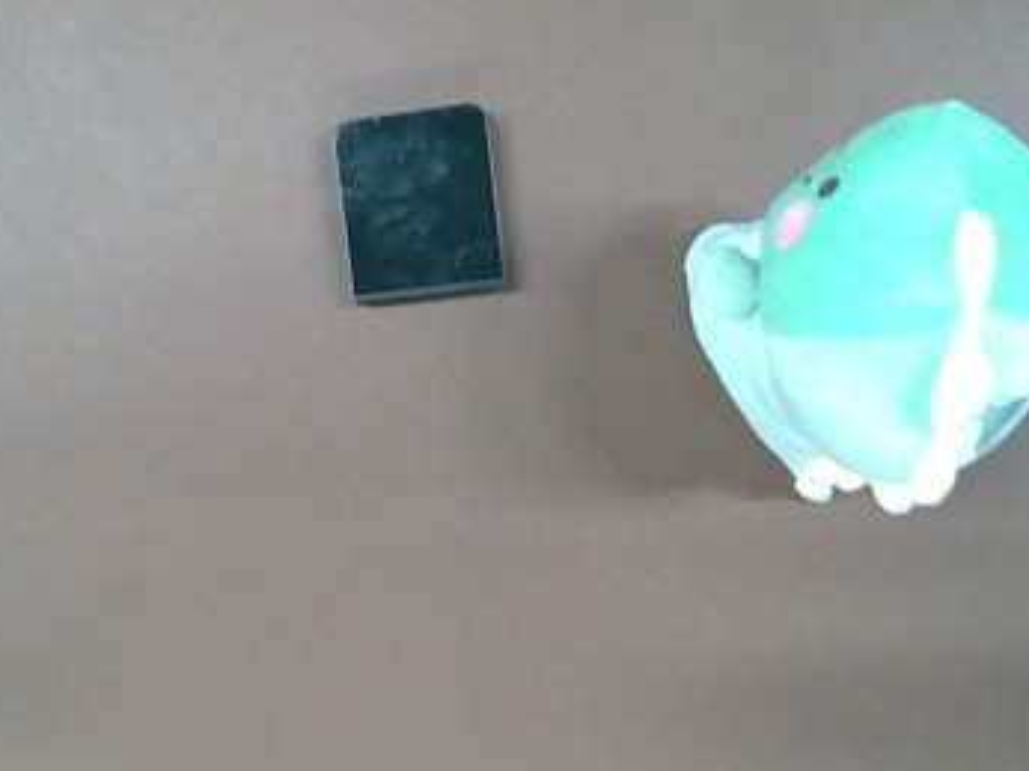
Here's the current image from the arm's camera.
[request] Judging by the image, how wide do you think the black phone seen at [417, 168] is, in cm? Digits only.
[reply] 7.0
[request] what depth is the black phone seen at [417, 168] at
(Unit: cm) Digits only.
[reply] 53.7
